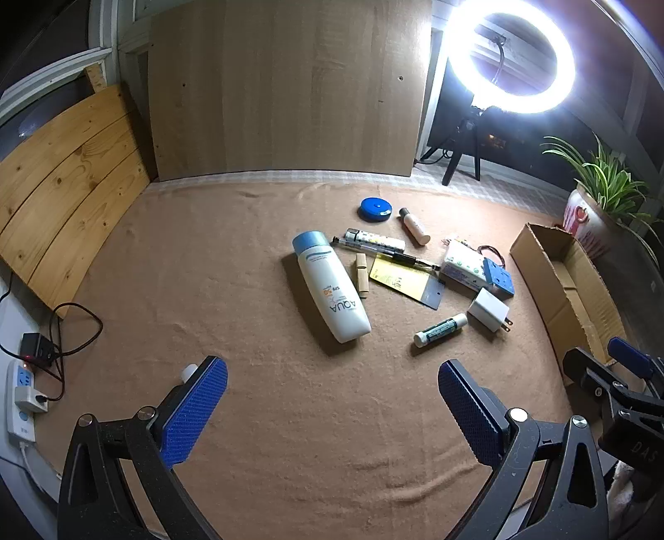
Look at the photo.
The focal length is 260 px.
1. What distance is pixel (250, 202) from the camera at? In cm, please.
Around 39.1 cm.
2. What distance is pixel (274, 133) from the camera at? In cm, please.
Around 41.5 cm.
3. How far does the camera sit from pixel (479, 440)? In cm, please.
Around 6.3 cm.
